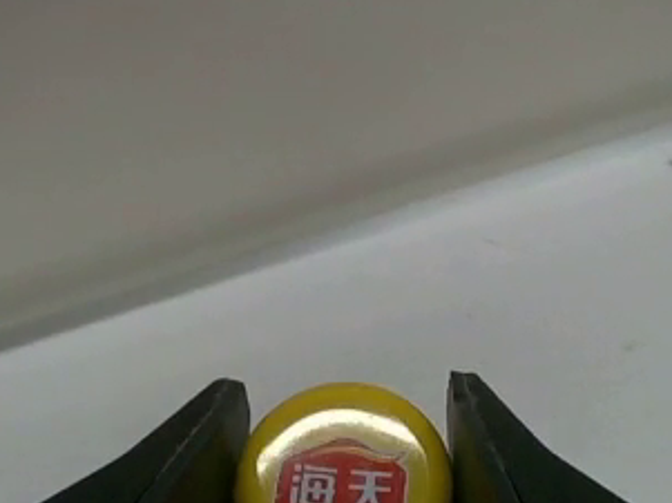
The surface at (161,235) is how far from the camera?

Close to 63.1 cm.

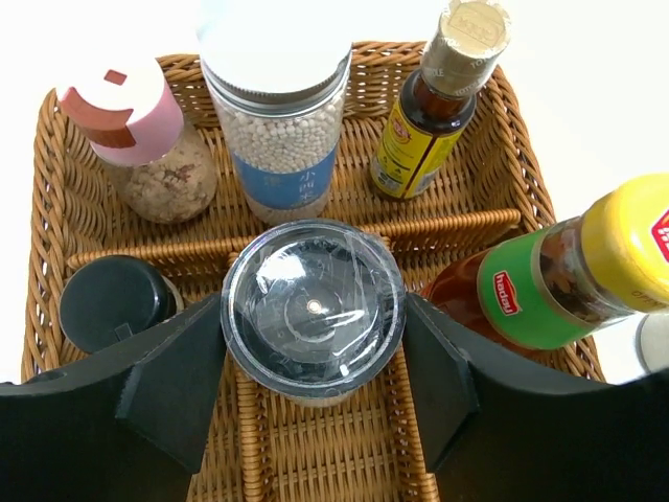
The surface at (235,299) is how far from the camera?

Close to 13.4 cm.

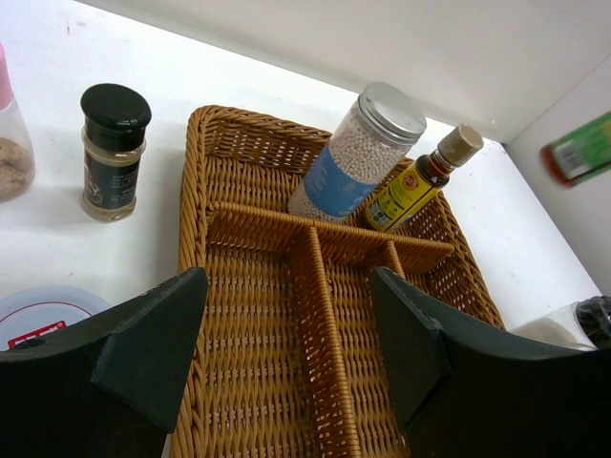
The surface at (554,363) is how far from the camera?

Close to 4.2 cm.

